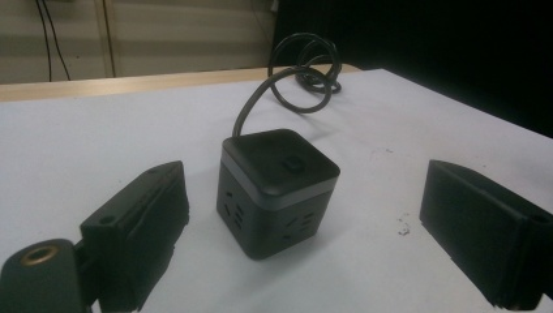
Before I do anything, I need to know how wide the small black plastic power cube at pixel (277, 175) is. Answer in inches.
The physical width of the small black plastic power cube at pixel (277, 175) comes out to 2.9 inches.
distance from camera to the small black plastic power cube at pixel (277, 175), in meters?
Seen from the camera, the small black plastic power cube at pixel (277, 175) lies at a depth of 0.159 meters.
